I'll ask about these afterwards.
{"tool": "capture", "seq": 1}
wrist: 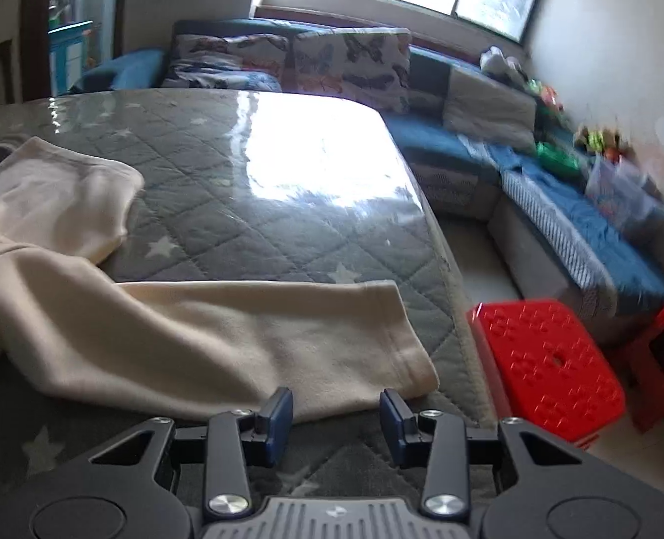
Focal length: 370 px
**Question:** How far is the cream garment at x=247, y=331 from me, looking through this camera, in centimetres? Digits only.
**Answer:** 18.7

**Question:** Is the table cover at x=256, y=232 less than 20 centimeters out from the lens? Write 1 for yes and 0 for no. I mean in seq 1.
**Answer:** 0

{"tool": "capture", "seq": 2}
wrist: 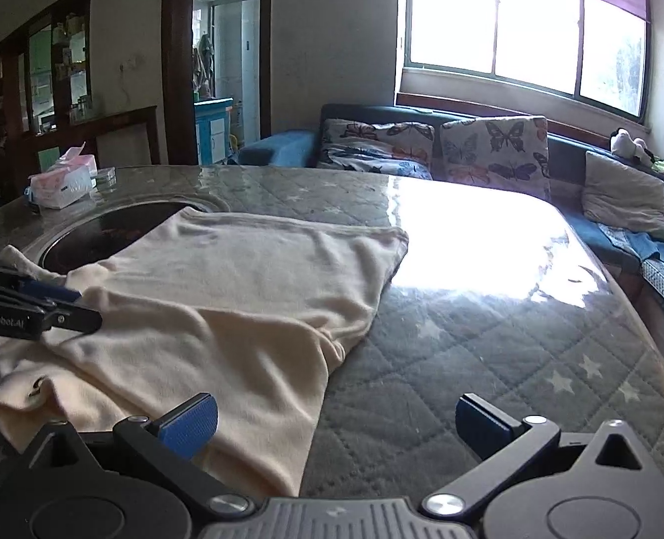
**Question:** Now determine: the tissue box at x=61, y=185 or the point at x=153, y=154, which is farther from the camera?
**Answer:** point at x=153, y=154

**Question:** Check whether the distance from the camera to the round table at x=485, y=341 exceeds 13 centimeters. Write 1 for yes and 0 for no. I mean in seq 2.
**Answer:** 1

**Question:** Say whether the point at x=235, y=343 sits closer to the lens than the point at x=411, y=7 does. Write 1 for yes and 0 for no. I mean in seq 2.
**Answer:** 1

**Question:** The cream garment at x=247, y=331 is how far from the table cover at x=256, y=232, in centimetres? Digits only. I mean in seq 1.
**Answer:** 9.9

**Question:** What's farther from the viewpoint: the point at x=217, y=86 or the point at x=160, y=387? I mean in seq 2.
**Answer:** point at x=217, y=86

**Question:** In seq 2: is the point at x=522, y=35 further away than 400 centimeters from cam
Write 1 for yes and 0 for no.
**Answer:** 0

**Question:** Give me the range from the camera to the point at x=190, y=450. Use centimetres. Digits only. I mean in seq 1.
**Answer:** 8.4

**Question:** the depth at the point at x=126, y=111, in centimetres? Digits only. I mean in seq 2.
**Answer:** 212.7

